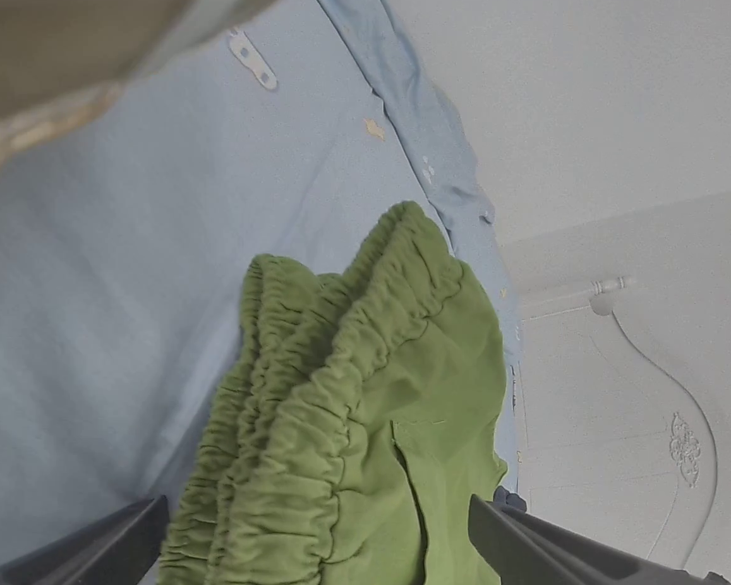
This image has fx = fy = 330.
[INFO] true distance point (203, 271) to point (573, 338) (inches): 53.9
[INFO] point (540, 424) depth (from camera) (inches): 39.4
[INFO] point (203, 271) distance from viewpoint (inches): 3.9
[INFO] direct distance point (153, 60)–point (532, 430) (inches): 48.8
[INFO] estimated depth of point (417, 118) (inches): 18.6
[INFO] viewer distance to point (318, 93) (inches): 9.4
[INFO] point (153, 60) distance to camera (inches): 3.9
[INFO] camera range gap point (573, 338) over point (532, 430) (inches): 6.2
